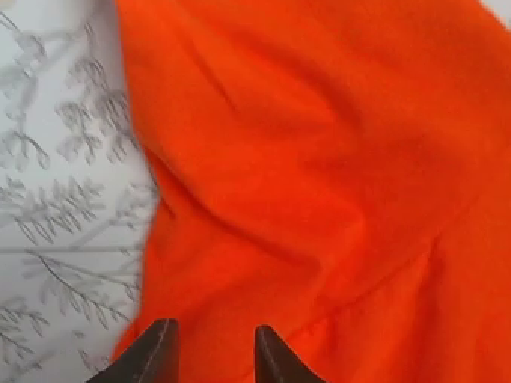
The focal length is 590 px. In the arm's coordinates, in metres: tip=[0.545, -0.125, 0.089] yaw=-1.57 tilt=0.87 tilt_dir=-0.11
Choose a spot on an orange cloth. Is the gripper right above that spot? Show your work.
Orange cloth: pixel (458, 205)
Going straight down, the gripper lands at: (191, 310)
Gap right in the picture ≈ 0.100 m
Gap up in the picture ≈ 0.039 m
Picture right, in the arm's axes = (cos(yaw), sin(yaw)) = (cos(-1.57), sin(-1.57)) = (0.001, -1.000)
Picture up, in the arm's axes = (-sin(yaw), cos(yaw)) = (1.000, 0.001)
Move = gap right × picture right + gap up × picture up = 0.100 × (0.001, -1.000) + 0.039 × (1.000, 0.001) = (0.039, -0.100) m
Goal = tip + move = (0.545, -0.125) + (0.039, -0.100) = (0.584, -0.225) m
Length of the move = √(0.039² + (-0.100)²) = 0.107 m
Lined up (within 0.02 m)? 0.107 ≥ 0.02, so no
